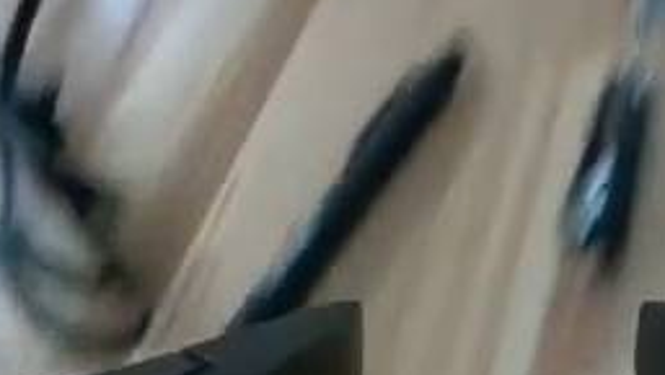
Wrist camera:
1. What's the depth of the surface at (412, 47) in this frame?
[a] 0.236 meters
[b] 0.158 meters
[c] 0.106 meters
[a]
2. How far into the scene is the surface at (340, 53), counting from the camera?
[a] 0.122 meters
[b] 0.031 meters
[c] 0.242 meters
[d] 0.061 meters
[c]
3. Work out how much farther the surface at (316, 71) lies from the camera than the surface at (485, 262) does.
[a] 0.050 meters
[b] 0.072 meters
[a]
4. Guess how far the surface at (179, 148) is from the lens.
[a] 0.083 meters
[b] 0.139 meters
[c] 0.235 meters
[c]
